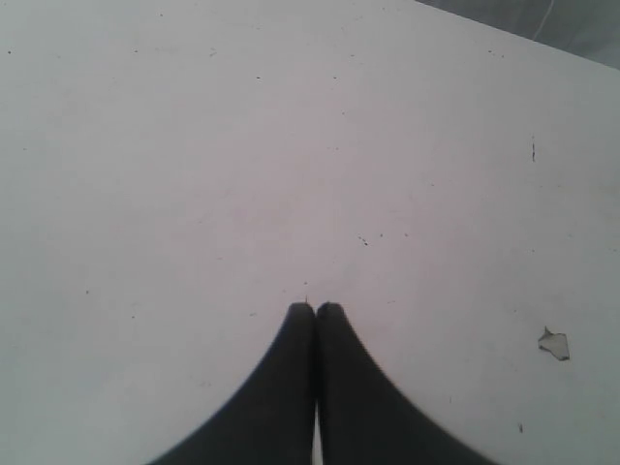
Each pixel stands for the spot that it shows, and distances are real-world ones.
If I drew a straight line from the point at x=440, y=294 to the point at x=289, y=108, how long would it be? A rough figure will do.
The point at x=440, y=294 and the point at x=289, y=108 sit about 0.22 metres from each other.
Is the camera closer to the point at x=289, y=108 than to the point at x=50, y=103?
nope
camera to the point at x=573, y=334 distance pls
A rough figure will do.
Relative to the camera, the point at x=573, y=334 sits at a depth of 0.32 metres.
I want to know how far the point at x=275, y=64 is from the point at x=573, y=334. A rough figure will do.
In the real scene, the point at x=275, y=64 and the point at x=573, y=334 are separated by 0.35 metres, point to point.
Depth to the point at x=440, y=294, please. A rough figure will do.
From the viewpoint of this photo, the point at x=440, y=294 is 0.32 metres away.
